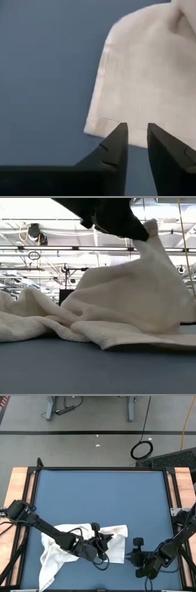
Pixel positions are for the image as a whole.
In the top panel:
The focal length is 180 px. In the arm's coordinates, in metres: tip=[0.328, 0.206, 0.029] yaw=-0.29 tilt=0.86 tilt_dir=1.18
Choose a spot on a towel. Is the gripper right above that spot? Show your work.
Towel: at (110, 117)
Where the gripper would land: (130, 144)
Offset right in the picture ~ -0.017 m
Offset up in the picture ~ 0.021 m
Picture right, in the arm's axes = (cos(yaw), sin(yaw)) = (cos(-0.29), sin(-0.29)) = (0.958, -0.286)
Picture up, in the arm's axes = (-sin(yaw), cos(yaw)) = (0.286, 0.958)
Move = offset right * picture right + offset up * picture up = -0.017 * (0.958, -0.286) + 0.021 * (0.286, 0.958) = (-0.010, 0.025) m
Goal = tip + move = (0.328, 0.206) + (-0.010, 0.025) = (0.318, 0.231) m
Distance to move = sqrt((-0.010)**2 + 0.025**2) = 0.027 m
Lined up (within 0.02 m)? 0.027 >= 0.02, so no
